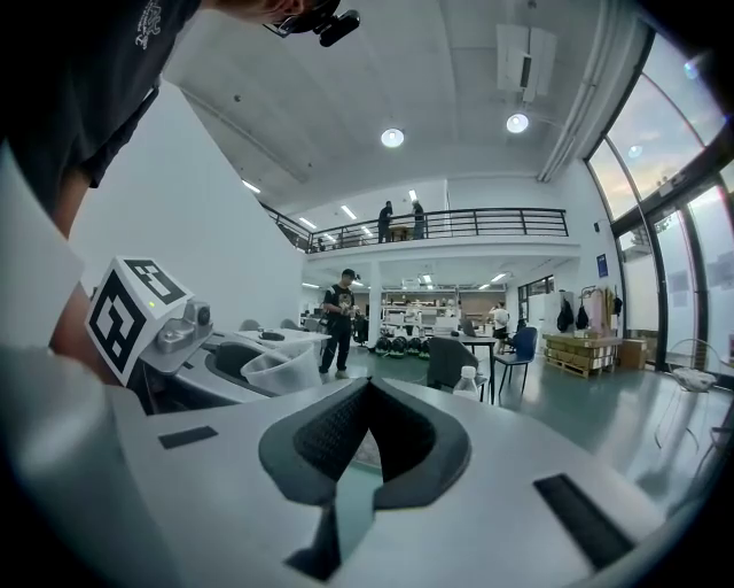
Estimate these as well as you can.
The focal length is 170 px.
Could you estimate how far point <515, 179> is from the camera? 3.37 m.
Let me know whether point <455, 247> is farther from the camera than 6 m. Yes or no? No.
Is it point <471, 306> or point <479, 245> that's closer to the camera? Point <479, 245>.
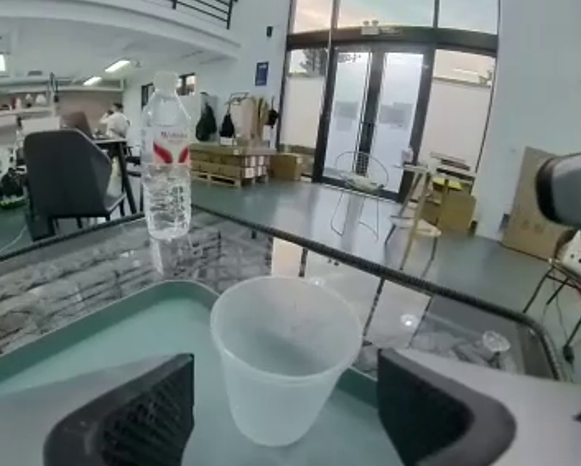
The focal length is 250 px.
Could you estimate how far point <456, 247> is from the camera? 2.36 m.
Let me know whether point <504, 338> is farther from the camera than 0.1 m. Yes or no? Yes.
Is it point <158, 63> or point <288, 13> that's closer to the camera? Point <288, 13>.
